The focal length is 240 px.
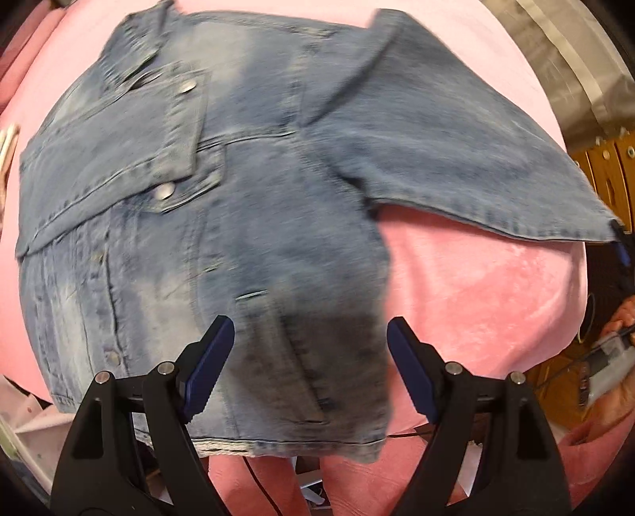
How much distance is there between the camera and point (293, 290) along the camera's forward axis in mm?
173

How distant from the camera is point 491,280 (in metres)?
0.186

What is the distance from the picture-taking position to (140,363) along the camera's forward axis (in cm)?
16.3

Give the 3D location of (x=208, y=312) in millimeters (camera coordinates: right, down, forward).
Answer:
(-79, 43, 169)

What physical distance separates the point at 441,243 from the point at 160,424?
0.699 feet

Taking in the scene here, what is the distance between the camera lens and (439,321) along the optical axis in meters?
0.181

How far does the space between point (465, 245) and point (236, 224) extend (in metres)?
0.192

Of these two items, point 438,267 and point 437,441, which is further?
point 438,267

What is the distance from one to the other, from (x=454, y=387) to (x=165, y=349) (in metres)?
0.201

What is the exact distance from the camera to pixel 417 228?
18.5 centimetres

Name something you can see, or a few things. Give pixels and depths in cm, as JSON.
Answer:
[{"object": "pink blanket", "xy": [476, 302], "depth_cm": 18.4}]

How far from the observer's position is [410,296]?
181mm

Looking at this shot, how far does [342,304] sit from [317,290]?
0.069 feet

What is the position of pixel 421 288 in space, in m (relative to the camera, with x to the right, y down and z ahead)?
(0.087, 0.026, 0.182)

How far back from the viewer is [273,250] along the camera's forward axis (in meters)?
0.173

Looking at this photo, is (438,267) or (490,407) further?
(438,267)

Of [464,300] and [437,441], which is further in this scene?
[464,300]

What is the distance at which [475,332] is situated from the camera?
183mm
